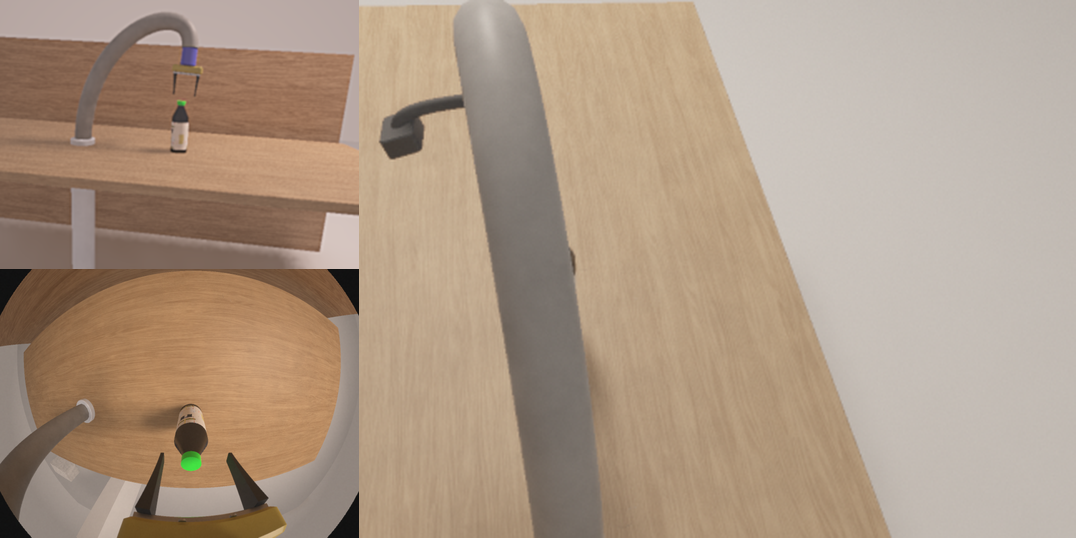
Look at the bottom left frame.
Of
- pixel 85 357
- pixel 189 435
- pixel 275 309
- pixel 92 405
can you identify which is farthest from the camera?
pixel 92 405

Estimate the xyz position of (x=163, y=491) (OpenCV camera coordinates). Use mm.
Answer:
(-231, 1256, 1455)

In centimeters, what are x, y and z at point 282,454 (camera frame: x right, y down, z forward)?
(44.2, 22.2, 37.1)

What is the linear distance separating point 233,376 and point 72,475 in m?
2.800

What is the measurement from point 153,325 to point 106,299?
21.6 centimetres

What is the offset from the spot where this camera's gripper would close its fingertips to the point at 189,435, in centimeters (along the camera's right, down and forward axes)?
(-0.4, -1.2, 6.3)

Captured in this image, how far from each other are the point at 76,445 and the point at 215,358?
2.330ft

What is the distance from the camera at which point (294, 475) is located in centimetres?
128.5

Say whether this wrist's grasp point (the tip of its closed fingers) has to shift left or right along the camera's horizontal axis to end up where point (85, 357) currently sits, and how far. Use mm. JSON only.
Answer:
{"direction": "left", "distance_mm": 338}

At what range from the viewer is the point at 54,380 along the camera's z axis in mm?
350

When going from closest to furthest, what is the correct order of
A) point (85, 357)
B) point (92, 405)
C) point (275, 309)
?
point (275, 309), point (85, 357), point (92, 405)

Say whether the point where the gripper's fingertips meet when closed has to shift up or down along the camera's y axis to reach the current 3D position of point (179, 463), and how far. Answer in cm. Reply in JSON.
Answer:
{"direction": "down", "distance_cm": 15.1}

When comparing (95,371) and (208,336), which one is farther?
(95,371)

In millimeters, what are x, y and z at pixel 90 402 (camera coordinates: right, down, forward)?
(-314, -4, 361)

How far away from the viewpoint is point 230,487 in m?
1.351

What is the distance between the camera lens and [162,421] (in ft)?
1.172

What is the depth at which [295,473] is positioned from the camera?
1264mm

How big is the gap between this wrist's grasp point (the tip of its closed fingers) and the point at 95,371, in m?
0.387

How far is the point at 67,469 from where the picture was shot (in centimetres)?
135.5

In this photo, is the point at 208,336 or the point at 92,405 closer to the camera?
the point at 208,336

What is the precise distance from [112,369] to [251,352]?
0.395 metres

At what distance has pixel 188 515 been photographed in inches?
67.46

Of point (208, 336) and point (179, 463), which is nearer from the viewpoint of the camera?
point (208, 336)

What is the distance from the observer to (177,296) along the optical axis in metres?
0.246

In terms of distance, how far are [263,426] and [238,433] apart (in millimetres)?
95

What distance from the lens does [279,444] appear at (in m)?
0.356

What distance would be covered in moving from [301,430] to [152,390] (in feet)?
1.988
